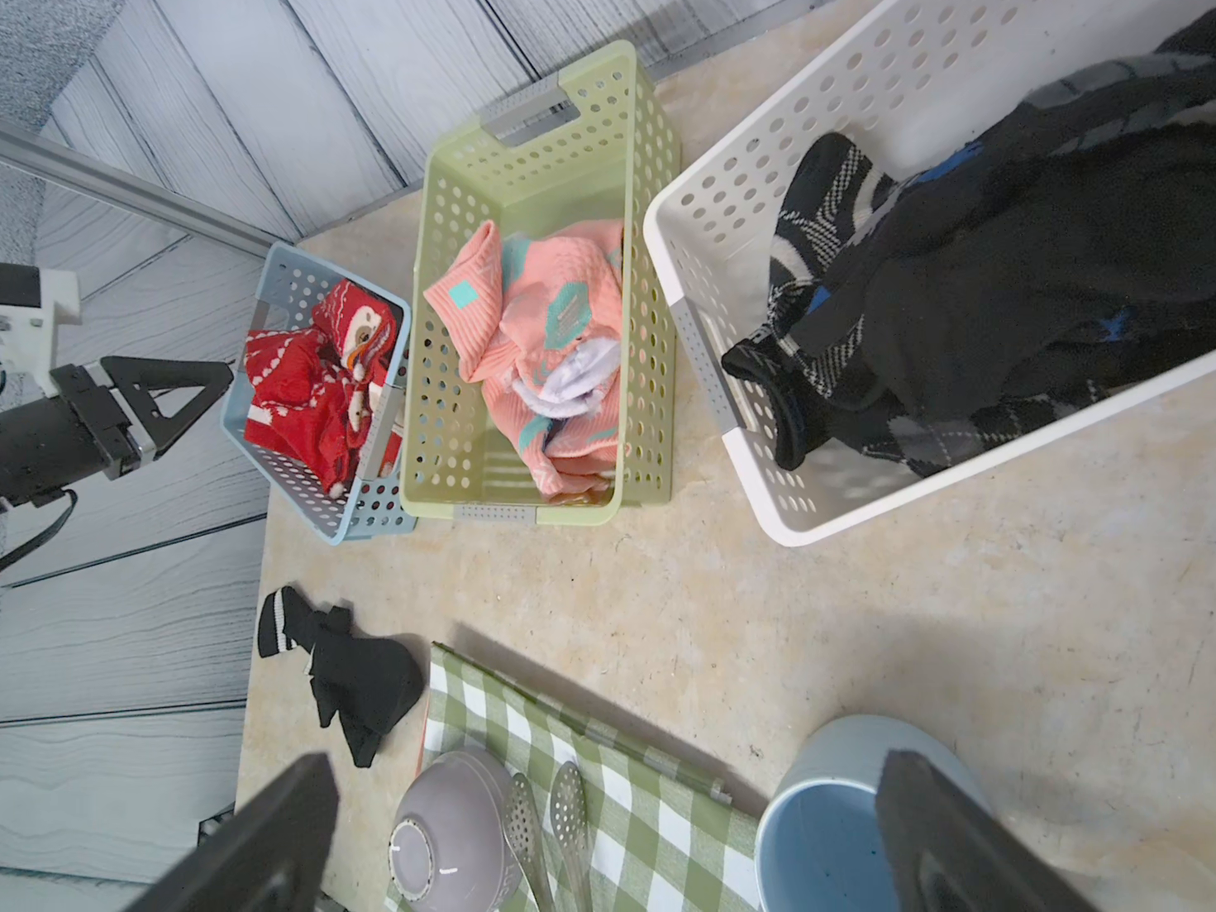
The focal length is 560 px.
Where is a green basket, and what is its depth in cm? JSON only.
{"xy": [531, 169], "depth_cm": 47.7}
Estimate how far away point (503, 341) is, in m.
0.42
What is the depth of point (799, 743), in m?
0.33
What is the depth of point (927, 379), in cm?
23.8
